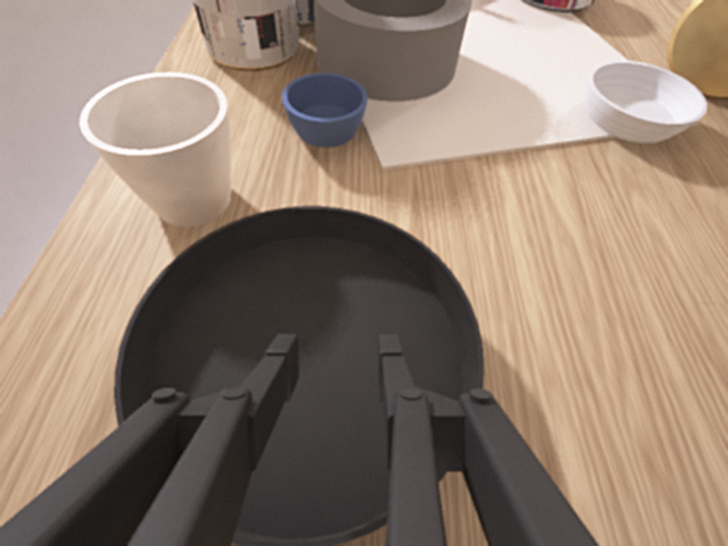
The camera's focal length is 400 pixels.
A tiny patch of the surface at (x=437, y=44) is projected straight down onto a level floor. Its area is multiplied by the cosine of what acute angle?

90 deg.

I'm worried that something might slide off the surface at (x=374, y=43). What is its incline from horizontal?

90 deg.

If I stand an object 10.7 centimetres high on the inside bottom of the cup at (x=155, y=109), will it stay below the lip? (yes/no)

No.

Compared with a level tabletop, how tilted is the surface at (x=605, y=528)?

0 deg.

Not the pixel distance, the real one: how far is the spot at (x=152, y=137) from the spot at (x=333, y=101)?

11.8 centimetres.

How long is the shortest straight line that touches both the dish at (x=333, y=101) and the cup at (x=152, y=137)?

4.5 centimetres.

